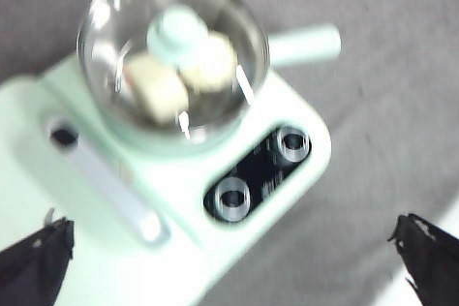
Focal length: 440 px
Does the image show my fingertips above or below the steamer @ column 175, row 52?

below

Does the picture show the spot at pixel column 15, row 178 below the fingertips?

no

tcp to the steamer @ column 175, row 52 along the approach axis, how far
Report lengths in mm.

227

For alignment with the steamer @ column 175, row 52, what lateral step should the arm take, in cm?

left: 4.8

